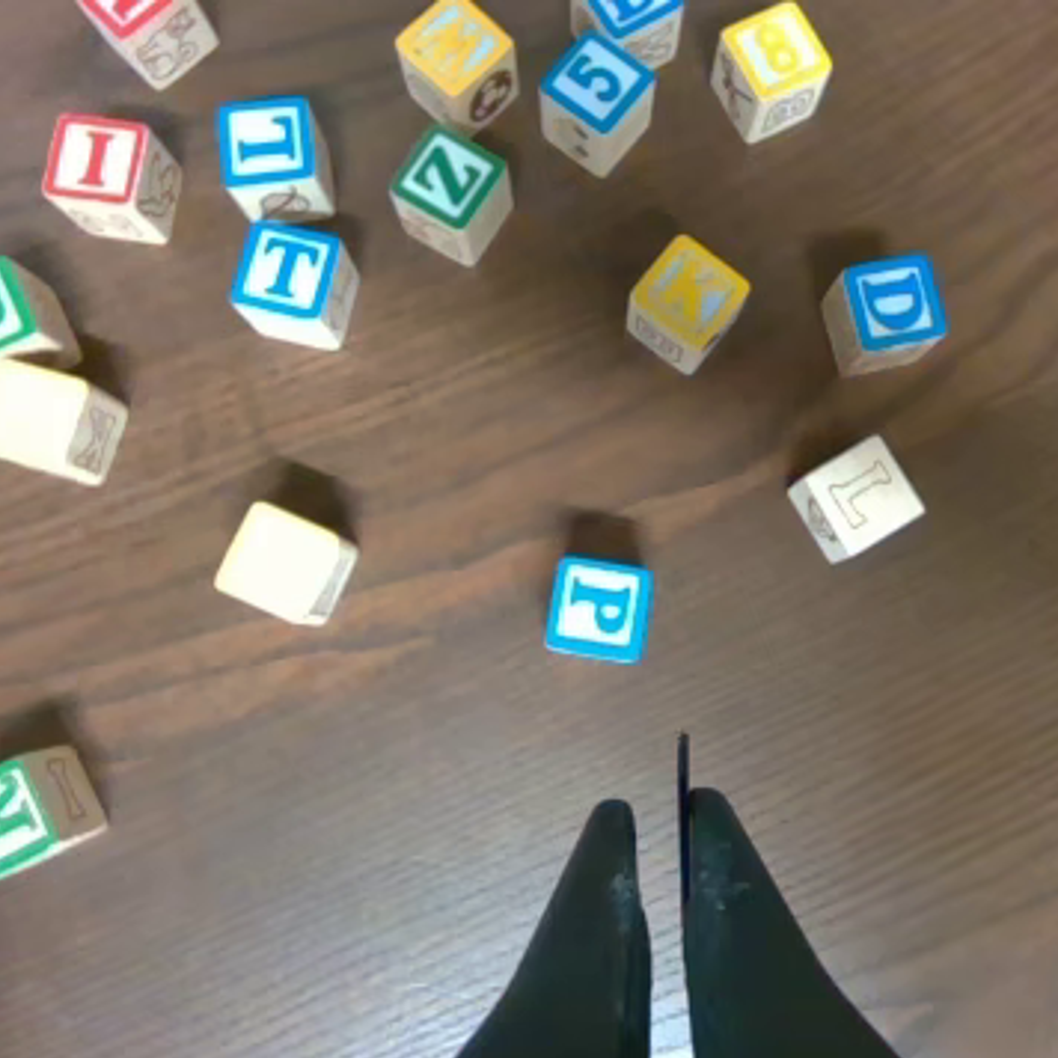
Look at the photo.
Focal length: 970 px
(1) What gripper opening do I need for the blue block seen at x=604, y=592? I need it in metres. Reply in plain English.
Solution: For the blue block seen at x=604, y=592, the width is 0.030 metres.
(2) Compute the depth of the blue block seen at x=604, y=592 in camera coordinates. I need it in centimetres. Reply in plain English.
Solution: In camera coordinates, the blue block seen at x=604, y=592 has a depth of 30.8 centimetres.
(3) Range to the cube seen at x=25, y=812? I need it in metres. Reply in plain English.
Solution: Looking through the camera, the cube seen at x=25, y=812 is about 0.287 metres away.
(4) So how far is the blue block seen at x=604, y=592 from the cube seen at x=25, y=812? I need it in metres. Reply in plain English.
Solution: The direct distance between the blue block seen at x=604, y=592 and the cube seen at x=25, y=812 works out to 0.186 metres.
